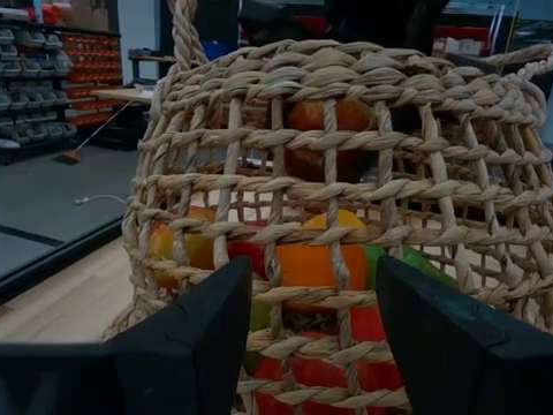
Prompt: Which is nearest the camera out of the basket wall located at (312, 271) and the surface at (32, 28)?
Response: The basket wall located at (312, 271)

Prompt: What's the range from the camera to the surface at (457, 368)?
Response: 7cm

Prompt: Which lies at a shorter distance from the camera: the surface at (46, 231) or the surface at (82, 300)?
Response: The surface at (82, 300)

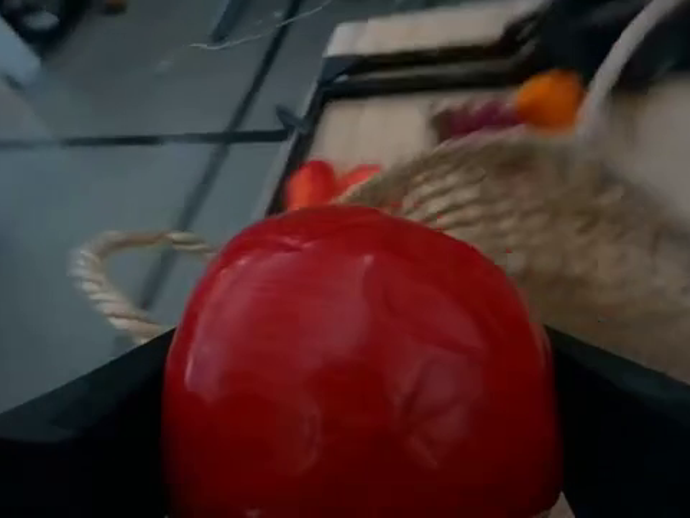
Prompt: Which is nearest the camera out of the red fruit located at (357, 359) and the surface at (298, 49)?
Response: The red fruit located at (357, 359)

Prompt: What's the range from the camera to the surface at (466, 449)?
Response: 7cm

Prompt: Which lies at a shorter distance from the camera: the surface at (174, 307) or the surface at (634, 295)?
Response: The surface at (634, 295)

